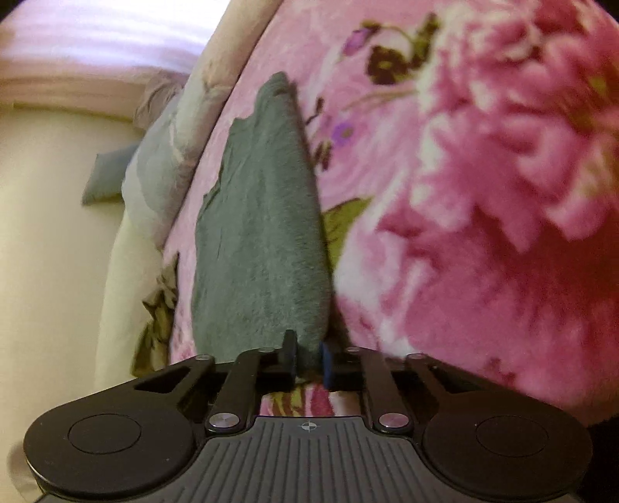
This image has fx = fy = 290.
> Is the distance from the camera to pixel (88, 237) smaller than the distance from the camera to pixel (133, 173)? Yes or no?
no
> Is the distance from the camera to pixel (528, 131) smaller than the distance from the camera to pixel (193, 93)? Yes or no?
yes
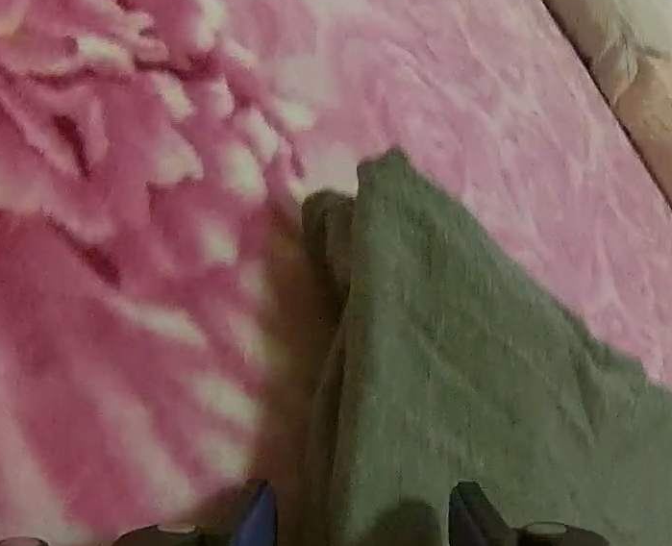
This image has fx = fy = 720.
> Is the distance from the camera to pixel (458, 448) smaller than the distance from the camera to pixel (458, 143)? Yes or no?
yes
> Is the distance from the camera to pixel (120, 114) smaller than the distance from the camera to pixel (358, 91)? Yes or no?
yes
